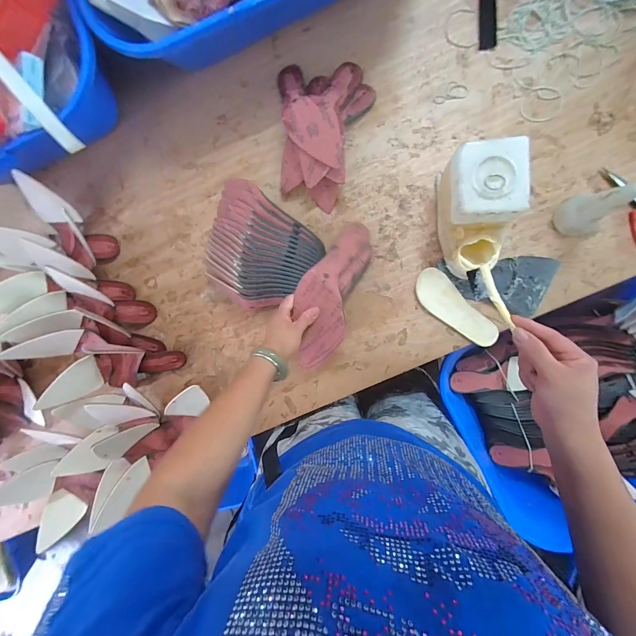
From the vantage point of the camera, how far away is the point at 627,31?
20.89 inches

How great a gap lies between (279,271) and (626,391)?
2.756ft

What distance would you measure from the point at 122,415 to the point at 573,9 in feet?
3.699

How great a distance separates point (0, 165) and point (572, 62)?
1.059 metres

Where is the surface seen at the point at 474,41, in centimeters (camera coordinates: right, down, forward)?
(29.6, -52.1, 57.5)

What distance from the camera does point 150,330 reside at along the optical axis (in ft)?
2.260

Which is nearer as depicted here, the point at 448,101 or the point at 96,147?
the point at 448,101

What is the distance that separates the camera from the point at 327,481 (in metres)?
0.275

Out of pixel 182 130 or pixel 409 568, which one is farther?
pixel 182 130

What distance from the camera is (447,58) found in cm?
58.6

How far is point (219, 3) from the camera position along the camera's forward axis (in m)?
0.491

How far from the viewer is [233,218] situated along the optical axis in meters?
0.590

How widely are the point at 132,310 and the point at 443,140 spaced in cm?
72.4

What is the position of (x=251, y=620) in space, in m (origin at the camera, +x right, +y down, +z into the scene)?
(-0.035, 0.156, 0.157)

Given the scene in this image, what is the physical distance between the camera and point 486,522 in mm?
237

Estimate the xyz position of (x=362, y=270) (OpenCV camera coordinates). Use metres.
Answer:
(0.088, -0.094, 0.600)

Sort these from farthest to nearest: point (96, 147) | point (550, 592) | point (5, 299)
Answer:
1. point (96, 147)
2. point (5, 299)
3. point (550, 592)

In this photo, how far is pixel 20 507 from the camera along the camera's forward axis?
77.1cm

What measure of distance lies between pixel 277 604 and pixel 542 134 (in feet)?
2.543

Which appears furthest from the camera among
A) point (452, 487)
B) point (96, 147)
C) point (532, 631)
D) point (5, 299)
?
point (96, 147)

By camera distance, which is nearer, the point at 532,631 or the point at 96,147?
the point at 532,631

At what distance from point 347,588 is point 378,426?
31.3 centimetres

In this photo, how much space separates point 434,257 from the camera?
23.52 inches
